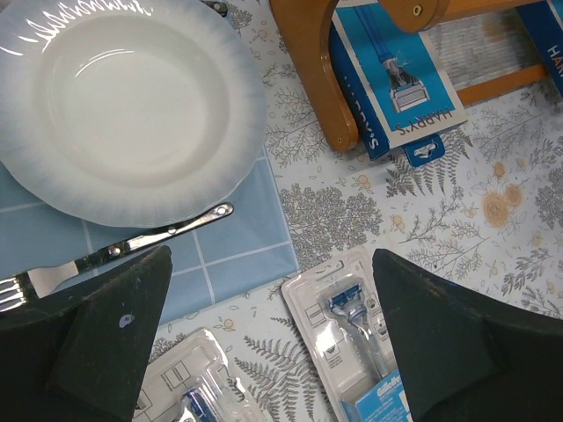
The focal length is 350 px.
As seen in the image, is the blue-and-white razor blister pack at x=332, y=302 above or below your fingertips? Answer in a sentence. The blue-and-white razor blister pack at x=332, y=302 appears below the fingertips in the image.
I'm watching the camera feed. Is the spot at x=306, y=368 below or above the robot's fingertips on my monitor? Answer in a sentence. The spot at x=306, y=368 appears below the robot's fingertips in the image.
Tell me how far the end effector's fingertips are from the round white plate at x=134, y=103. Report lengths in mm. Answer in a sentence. From the end effector fingertips to the round white plate at x=134, y=103 it is 219 millimetres.
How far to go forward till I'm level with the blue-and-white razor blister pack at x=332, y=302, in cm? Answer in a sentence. To be level with the blue-and-white razor blister pack at x=332, y=302, the gripper must still advance 6.3 centimetres.
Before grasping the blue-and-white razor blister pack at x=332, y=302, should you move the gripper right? Yes
